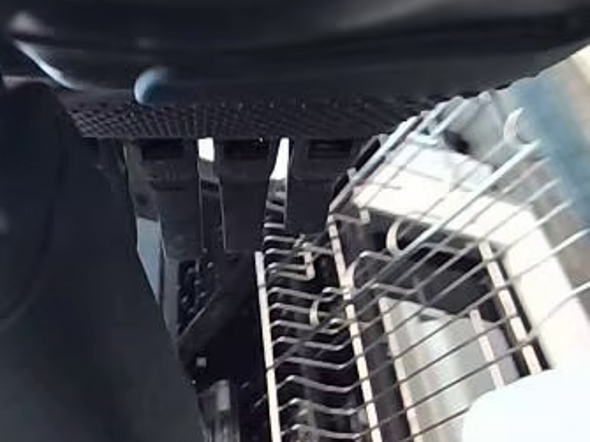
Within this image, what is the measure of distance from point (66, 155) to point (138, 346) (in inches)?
1.07

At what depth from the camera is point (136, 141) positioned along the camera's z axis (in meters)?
0.112

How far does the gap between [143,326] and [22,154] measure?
3.0 cm

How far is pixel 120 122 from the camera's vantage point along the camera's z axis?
8.6 centimetres

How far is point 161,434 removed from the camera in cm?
7.4

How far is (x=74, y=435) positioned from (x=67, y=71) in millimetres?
43

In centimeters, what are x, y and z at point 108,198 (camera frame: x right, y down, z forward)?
(-2.5, -0.3, 6.8)

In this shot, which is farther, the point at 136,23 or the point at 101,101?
the point at 101,101

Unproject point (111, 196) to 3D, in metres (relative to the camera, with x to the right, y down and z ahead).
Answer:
(-0.025, -0.003, 0.069)

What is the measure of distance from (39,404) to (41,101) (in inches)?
1.35

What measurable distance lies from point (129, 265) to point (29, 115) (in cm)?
2.4

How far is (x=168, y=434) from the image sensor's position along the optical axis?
0.253ft

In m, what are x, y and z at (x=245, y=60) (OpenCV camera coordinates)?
(-0.006, -0.018, 0.060)

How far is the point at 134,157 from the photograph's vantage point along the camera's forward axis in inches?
5.20

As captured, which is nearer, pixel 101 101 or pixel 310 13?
pixel 310 13

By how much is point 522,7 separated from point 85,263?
2.20 inches

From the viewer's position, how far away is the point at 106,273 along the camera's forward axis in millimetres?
64

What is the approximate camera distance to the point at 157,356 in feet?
0.251

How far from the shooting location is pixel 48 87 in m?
0.061

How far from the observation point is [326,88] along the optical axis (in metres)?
0.069
